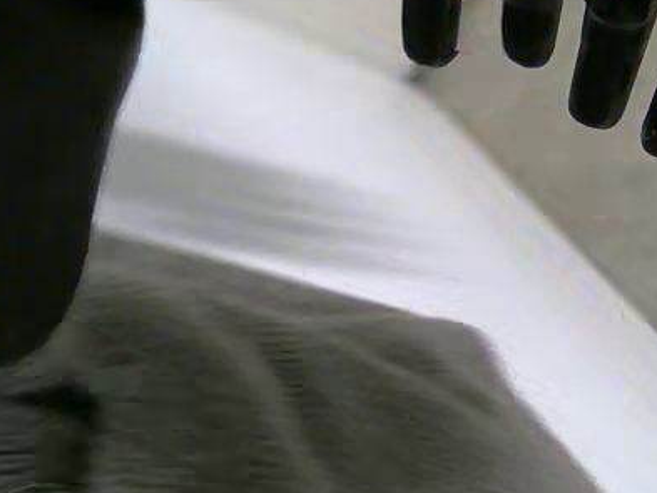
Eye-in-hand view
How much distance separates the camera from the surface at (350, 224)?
451 mm
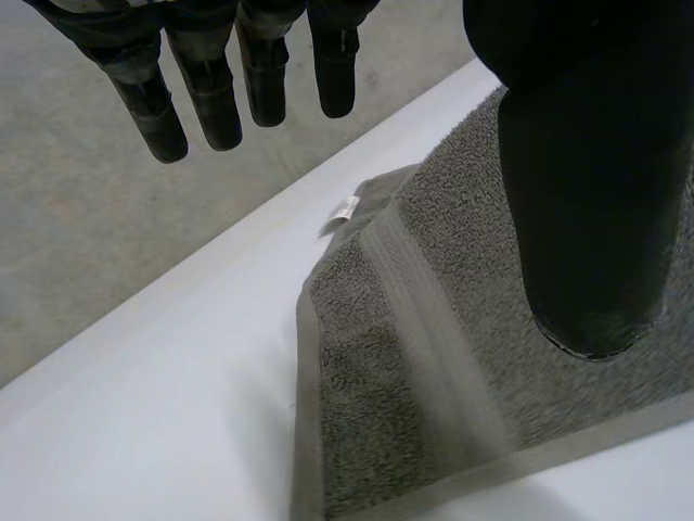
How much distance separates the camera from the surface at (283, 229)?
541 mm
